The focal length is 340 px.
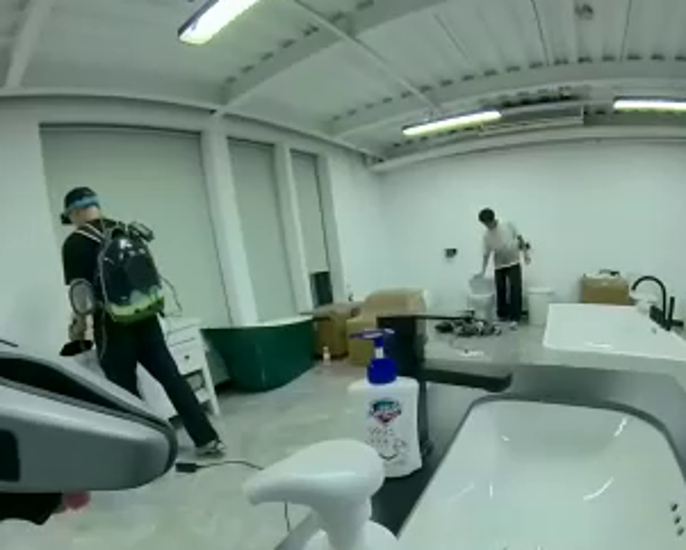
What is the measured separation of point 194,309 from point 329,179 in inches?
101.15

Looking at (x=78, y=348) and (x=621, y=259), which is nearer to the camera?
(x=78, y=348)

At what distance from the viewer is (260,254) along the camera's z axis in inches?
162.78

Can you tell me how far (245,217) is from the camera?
4005mm

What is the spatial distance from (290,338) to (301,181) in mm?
2326

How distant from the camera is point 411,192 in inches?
225.68

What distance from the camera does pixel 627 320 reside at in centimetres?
187.9

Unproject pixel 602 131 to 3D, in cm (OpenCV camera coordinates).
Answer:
(324.5, -207.9, 404.5)

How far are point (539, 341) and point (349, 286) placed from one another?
8.452 ft

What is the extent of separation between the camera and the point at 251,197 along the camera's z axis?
162.41 inches

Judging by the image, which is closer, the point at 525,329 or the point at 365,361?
the point at 365,361

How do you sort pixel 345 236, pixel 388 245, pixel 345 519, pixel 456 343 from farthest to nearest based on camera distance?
pixel 388 245 > pixel 345 236 > pixel 456 343 > pixel 345 519

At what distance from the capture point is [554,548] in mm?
268

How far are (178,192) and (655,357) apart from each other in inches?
153.18

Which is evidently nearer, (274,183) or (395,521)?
(395,521)

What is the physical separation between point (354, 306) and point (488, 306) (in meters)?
2.036

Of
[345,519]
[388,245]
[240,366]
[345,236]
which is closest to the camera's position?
[345,519]

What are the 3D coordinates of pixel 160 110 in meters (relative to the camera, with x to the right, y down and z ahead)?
(-1.665, -1.651, 3.168)

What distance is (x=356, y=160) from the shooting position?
5.492 metres

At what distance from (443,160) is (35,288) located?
17.410ft

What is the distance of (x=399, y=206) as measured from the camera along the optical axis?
19.090 ft

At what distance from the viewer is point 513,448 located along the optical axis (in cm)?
47.7

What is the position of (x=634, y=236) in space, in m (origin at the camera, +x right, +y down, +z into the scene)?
(3.797, -0.795, 4.004)
